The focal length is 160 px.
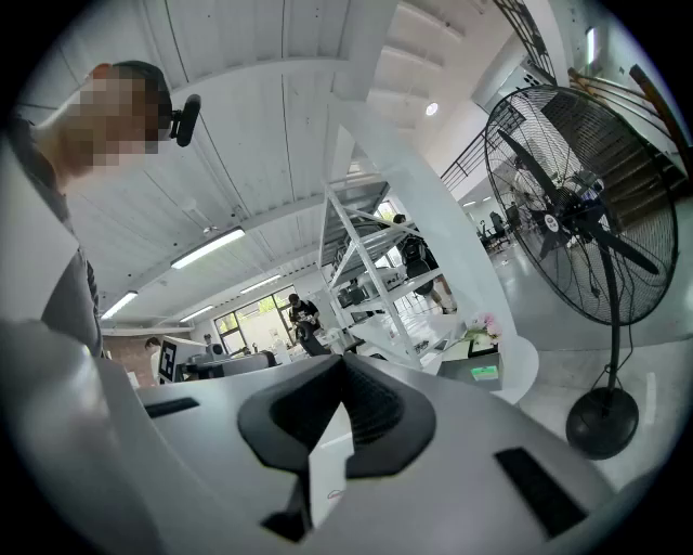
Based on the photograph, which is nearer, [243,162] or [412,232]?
[412,232]

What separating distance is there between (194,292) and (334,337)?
3.76 metres

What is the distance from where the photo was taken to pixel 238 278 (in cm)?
384.3

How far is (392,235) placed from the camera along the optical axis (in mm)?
1348

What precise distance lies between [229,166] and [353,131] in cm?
134.2

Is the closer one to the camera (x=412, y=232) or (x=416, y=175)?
(x=416, y=175)

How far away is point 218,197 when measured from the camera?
1.62 metres

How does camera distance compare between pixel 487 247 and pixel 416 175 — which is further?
pixel 487 247

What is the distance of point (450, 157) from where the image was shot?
15.240 ft

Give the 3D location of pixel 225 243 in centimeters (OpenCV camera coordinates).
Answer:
(-169.8, -42.1, 197.5)

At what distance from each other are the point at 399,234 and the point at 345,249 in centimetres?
49.1

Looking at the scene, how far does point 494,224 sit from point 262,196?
248.80 inches

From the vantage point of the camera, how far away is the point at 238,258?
3130mm

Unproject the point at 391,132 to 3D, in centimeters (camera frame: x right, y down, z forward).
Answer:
(33.5, -104.9, 97.6)

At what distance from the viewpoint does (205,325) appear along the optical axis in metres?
4.21

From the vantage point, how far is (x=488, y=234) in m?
4.52

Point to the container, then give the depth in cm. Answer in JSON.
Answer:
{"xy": [476, 372], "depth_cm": 36.5}

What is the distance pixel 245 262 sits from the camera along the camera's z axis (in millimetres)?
3433
